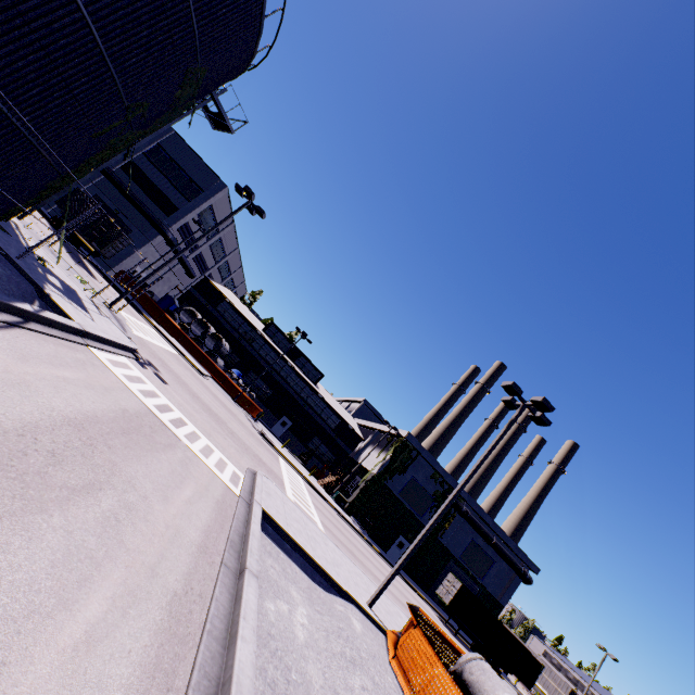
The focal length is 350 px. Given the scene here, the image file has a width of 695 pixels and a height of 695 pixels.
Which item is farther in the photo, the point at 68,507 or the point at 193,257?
the point at 193,257

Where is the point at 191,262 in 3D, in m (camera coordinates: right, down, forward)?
(-20.52, -11.22, 45.75)

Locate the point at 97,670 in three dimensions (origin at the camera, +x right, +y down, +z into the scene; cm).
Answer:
(-227, 293, 315)

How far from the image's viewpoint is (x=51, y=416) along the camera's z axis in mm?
5875

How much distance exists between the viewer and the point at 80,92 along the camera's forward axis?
33.9 ft

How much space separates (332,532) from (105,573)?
61.0ft

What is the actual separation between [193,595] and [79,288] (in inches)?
599

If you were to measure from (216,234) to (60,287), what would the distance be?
115 ft

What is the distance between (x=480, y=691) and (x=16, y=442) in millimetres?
11102

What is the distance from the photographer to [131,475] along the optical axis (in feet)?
21.4

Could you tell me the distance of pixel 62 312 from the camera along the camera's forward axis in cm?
1055

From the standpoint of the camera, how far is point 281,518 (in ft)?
39.2

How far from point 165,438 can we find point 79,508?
5316mm

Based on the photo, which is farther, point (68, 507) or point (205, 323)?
point (205, 323)

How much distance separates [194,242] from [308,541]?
16.6 meters

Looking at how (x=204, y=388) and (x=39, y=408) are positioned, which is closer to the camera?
(x=39, y=408)

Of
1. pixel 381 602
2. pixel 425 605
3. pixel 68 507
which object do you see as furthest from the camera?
pixel 425 605

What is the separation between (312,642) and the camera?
24.9 feet

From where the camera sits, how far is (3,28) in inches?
320

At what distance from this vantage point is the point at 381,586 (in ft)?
40.0

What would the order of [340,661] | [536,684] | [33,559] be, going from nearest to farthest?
[33,559] → [340,661] → [536,684]

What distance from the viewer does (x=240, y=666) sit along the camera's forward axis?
4.24 meters

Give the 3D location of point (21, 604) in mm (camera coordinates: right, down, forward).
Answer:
(-2881, 2268, 3068)
